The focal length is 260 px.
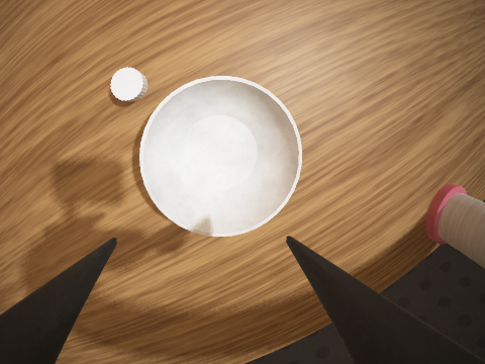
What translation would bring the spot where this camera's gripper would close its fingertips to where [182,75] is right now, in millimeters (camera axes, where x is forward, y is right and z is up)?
(90, -33, 130)

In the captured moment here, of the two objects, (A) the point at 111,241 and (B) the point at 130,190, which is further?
(B) the point at 130,190

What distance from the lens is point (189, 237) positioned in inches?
10.38

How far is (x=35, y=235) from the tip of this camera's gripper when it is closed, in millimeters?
247

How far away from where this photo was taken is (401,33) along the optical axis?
242mm

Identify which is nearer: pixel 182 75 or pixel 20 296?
pixel 182 75

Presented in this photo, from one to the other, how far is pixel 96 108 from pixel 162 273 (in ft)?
0.62

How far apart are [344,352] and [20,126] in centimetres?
58.8

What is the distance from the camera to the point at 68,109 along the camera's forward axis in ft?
0.69

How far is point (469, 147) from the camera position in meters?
0.30

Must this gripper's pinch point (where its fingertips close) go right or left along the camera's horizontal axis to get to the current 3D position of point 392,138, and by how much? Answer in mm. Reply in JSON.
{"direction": "right", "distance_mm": 199}

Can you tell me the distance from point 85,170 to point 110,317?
0.20 meters

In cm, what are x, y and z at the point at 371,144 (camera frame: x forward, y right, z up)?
(26.9, 14.6, 4.2)

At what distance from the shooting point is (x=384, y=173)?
281mm

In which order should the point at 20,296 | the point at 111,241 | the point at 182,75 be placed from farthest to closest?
the point at 20,296
the point at 182,75
the point at 111,241

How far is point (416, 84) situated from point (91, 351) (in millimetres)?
582

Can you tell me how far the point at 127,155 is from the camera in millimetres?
233

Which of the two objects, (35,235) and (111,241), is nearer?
(111,241)

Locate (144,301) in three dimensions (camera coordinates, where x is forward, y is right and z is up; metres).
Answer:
(0.278, -0.115, -0.146)

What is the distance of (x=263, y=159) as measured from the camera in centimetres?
24.5

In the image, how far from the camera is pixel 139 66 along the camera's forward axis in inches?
8.40

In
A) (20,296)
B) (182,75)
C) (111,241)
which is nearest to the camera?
(111,241)

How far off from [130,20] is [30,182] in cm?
20.3

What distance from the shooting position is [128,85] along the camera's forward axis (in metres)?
0.20

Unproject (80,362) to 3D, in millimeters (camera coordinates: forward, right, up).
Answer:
(297, -255, -301)

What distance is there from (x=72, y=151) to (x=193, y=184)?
0.427ft

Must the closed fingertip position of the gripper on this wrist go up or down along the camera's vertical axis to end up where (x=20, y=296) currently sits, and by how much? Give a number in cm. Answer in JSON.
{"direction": "down", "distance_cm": 13.8}
